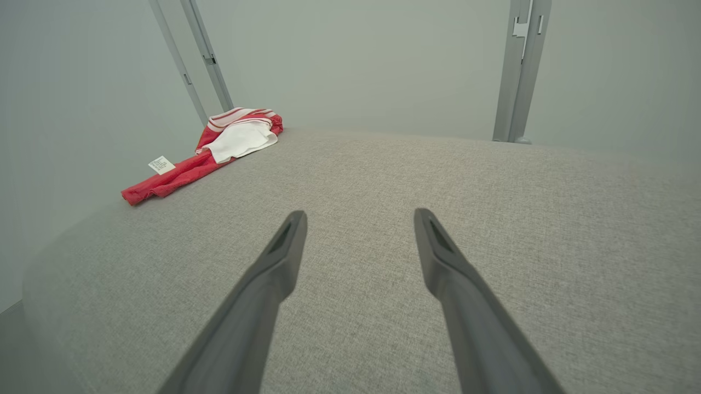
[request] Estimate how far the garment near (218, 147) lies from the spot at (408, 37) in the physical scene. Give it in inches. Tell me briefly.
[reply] About 20.5 inches.
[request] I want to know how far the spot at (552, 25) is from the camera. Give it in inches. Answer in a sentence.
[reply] The spot at (552, 25) sits about 20.5 inches away.
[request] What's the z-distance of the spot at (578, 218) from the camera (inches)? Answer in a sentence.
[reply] It's 9.2 inches away.
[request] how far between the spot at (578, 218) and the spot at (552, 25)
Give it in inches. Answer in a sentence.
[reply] They're about 19.9 inches apart.
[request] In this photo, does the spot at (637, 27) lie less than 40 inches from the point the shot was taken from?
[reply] Yes.
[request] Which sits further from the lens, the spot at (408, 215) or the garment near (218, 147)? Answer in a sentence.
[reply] That's the garment near (218, 147).
